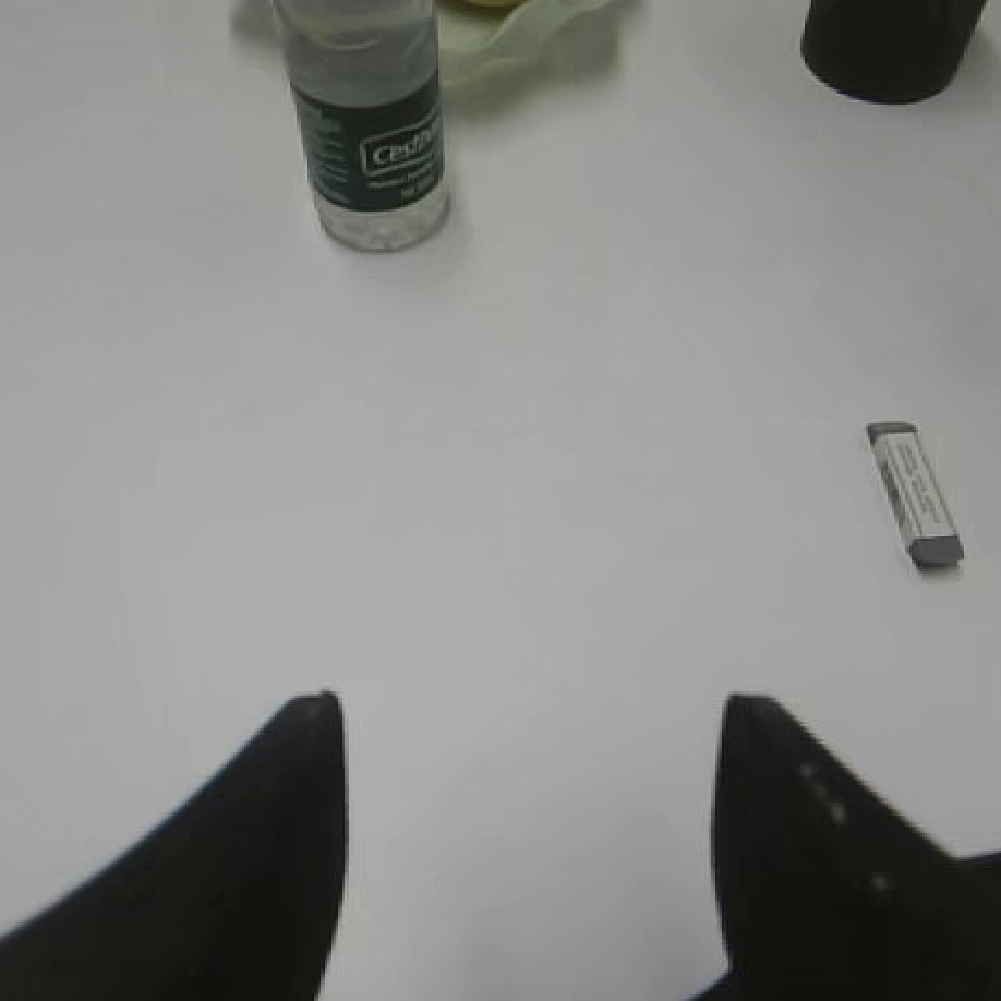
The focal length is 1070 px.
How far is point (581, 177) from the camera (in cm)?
49.3
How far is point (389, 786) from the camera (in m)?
0.340
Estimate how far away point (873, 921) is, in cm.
7.6
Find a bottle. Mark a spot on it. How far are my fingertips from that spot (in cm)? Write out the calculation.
Where the fingertips would meet: at (528, 801), depth ~ 12.0 cm
Bottle: at (369, 121), depth ~ 40.7 cm
Forward = object depth - fingertip depth = 40.7 - 12.0 = 28.7 cm
Right of the fingertips ~ -5.4 cm
Down from the fingertips ~ -17.3 cm
Distance = sqrt(forward**2 + right**2 + down**2) = sqrt(28.7**2 + (-5.4)**2 + (-17.3)**2) = 33.9 cm
